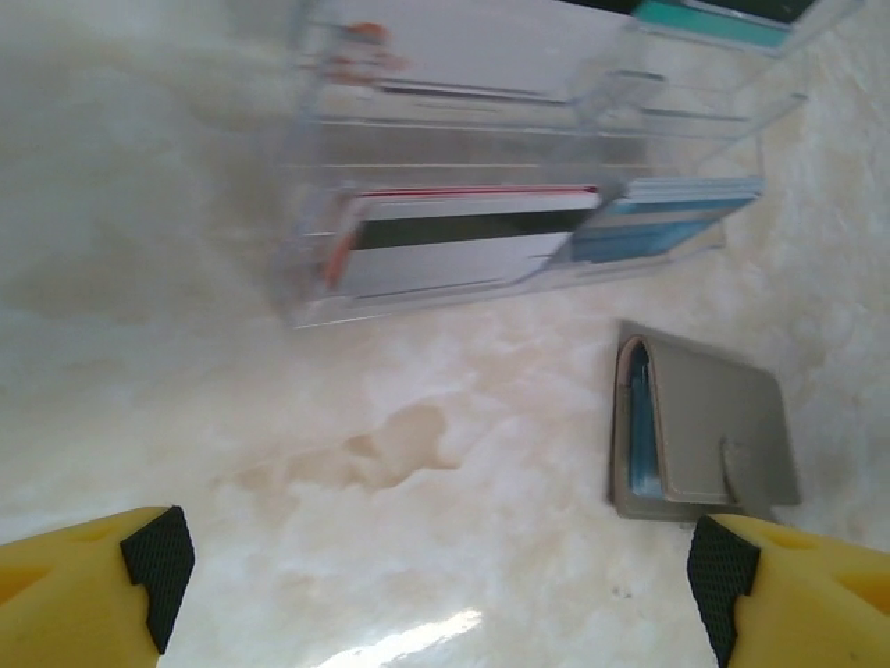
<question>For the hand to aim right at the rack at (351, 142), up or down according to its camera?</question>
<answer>up</answer>
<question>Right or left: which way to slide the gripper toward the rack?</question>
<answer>left</answer>
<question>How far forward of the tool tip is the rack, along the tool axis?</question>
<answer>around 5.4 inches</answer>
